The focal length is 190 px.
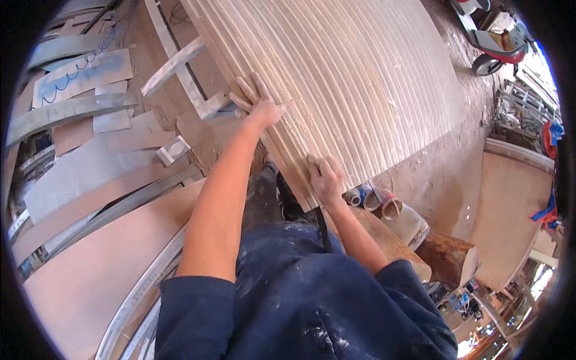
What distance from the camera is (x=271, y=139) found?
1.503ft

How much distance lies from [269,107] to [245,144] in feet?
0.427

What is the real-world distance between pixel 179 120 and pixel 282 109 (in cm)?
108.2

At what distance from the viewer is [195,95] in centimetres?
44.8

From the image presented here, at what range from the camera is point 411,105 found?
427 millimetres

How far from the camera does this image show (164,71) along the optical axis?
38.8cm

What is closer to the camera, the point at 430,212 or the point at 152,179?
the point at 152,179

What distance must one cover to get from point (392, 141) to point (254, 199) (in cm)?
48.1

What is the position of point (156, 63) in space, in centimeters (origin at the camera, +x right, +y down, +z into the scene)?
(-90.1, -80.0, 82.5)

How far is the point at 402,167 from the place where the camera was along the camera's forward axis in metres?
1.288

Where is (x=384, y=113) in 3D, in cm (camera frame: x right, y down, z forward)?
(26.6, -18.8, 43.7)

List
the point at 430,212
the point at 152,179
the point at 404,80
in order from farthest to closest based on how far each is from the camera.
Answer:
the point at 430,212 → the point at 152,179 → the point at 404,80

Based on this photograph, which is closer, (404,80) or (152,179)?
(404,80)

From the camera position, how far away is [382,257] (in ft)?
1.130

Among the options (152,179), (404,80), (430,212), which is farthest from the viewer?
(430,212)

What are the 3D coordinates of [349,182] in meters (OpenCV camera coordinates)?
(0.175, 0.005, 0.509)

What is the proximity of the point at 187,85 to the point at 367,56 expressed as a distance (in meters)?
0.513

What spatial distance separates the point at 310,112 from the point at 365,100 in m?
0.155

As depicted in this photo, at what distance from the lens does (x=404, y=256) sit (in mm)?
709

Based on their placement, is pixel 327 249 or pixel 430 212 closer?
pixel 327 249

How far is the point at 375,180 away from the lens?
132.5cm

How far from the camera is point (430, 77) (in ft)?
1.261

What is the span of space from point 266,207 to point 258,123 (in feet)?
1.164
